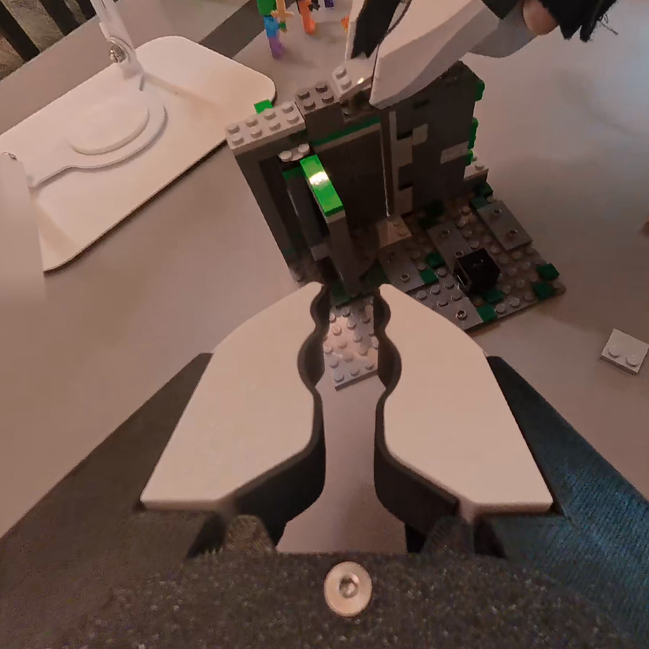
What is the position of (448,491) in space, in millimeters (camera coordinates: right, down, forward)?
(21, 27, 64)

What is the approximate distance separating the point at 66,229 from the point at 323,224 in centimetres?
19.0

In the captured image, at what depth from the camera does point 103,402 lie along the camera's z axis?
218 mm

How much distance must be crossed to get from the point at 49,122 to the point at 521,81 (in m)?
0.370

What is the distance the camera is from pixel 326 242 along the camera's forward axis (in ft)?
0.642

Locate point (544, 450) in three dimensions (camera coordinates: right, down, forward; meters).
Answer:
(0.040, 0.023, 0.069)

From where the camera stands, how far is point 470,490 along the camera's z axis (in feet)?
0.209

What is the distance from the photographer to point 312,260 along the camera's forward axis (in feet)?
0.745

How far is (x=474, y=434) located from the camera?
0.073 meters

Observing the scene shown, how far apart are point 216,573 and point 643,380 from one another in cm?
19.8

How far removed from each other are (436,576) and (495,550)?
0.047 feet

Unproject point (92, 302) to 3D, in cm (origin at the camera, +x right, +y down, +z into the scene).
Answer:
(-13.8, -1.3, 24.9)

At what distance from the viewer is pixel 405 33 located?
5.29 inches

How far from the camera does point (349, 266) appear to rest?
18.5 cm

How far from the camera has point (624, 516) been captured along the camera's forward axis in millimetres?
59

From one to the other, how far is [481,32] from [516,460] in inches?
5.36

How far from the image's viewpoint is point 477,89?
0.564 feet
